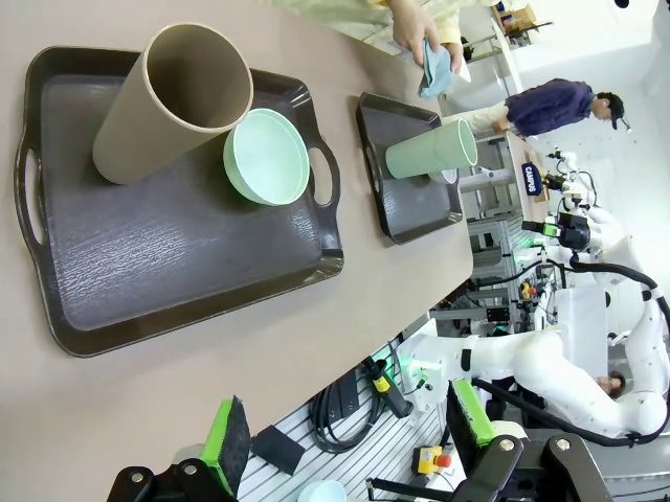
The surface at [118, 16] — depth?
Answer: I'd say 318 millimetres.
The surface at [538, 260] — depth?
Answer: I'd say 2147 millimetres.
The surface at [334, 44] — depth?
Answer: I'd say 639 millimetres.
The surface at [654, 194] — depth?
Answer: I'd say 3123 millimetres.
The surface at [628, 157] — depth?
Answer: I'd say 3311 millimetres.
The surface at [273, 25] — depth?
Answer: I'd say 515 millimetres.
